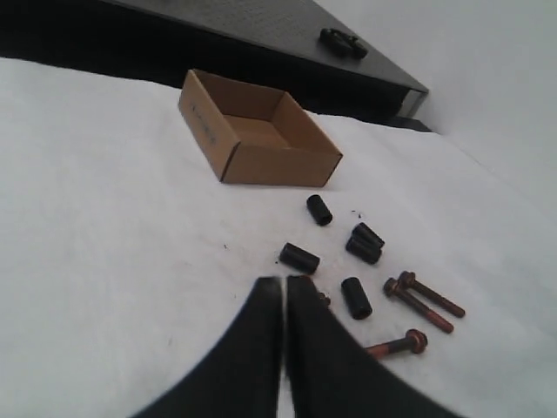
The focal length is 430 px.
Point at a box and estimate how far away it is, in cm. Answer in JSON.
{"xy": [279, 165], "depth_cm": 40.8}
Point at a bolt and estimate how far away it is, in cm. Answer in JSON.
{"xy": [396, 345], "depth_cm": 31.8}
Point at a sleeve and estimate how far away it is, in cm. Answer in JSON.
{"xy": [299, 257], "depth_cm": 33.9}
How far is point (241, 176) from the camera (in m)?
0.39
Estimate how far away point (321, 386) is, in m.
0.07
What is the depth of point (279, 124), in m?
0.54
